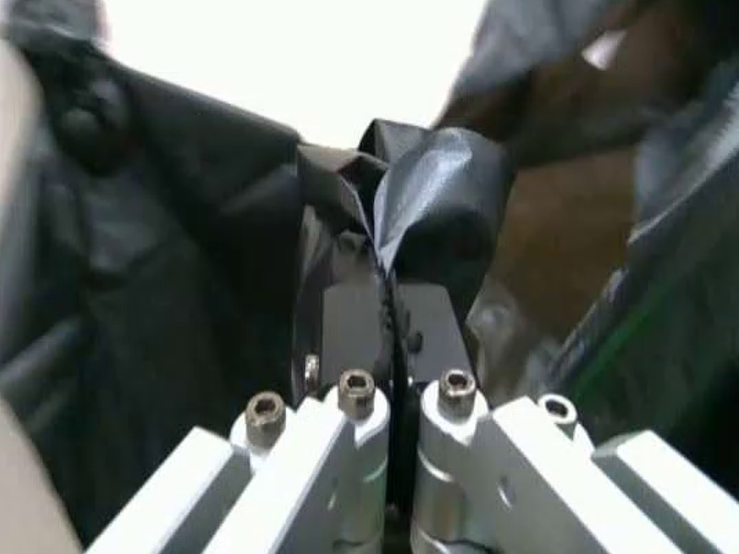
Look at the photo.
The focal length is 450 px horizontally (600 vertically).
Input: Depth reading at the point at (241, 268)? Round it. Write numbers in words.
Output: thirty-eight centimetres
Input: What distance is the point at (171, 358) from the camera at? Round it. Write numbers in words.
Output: thirty-three centimetres
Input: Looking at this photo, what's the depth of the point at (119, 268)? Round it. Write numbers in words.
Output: thirty-one centimetres
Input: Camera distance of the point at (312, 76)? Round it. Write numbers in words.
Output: fifty-three centimetres
